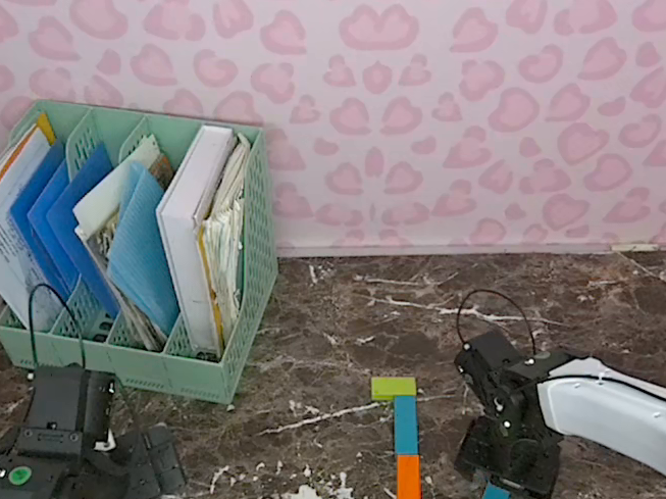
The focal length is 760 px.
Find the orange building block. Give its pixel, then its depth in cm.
(408, 466), 97.8 cm
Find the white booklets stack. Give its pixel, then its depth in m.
(199, 207), 0.907 m
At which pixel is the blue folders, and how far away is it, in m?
(49, 199), 0.989 m
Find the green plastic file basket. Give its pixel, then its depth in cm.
(123, 244), 91.8 cm
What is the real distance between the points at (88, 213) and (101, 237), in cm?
3.4
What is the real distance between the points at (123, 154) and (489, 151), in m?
0.52
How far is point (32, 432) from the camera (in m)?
0.60
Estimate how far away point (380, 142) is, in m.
1.12
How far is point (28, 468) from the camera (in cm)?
54.4
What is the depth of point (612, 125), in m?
1.10
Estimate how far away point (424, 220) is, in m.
1.23
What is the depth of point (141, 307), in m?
0.99
